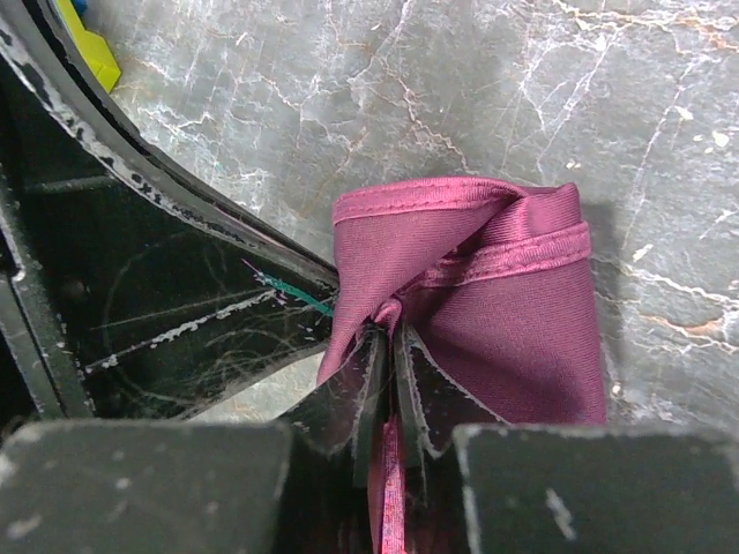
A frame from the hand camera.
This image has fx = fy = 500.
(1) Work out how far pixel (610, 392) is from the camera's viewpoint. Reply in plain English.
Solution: Estimated at 4.9 inches.
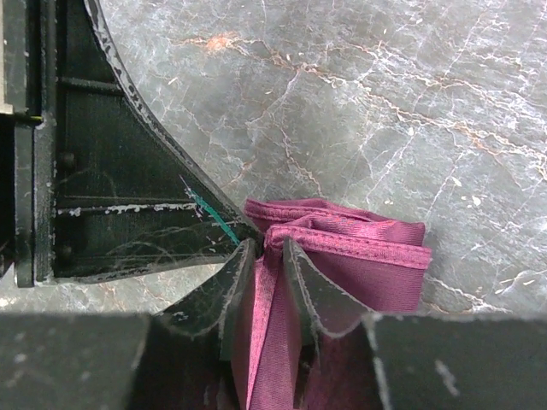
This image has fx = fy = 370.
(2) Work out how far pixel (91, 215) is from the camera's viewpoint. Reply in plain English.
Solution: Estimated at 4.7 inches.
